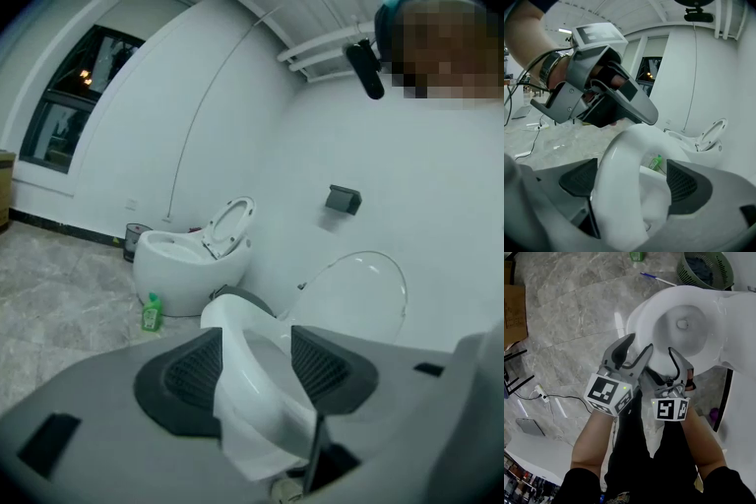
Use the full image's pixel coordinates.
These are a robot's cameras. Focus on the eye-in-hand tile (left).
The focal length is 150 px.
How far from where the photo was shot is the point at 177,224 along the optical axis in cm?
136.6

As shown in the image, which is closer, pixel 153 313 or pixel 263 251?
pixel 153 313

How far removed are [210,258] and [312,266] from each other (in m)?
0.63

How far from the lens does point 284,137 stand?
1.27 metres

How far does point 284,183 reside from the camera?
3.810 feet

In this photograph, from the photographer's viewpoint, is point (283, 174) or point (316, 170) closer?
point (316, 170)

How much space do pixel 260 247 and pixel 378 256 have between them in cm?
87.0

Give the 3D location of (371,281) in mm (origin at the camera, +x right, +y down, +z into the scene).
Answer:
(403, 99, 414)

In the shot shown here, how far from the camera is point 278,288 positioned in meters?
1.01

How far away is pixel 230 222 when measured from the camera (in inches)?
37.53

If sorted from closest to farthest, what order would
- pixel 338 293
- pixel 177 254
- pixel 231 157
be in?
1. pixel 338 293
2. pixel 177 254
3. pixel 231 157

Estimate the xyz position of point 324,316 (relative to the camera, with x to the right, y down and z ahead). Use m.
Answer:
(0.258, 0.232, 0.474)

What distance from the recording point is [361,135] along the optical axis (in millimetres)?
726

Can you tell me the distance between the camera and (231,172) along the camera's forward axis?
1.42m

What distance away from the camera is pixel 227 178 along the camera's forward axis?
142.9 centimetres

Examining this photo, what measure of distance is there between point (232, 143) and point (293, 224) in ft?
3.43

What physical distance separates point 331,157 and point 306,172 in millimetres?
224

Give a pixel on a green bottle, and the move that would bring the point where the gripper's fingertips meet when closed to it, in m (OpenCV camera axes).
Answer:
(150, 313), offset (-0.500, 0.244, 0.503)
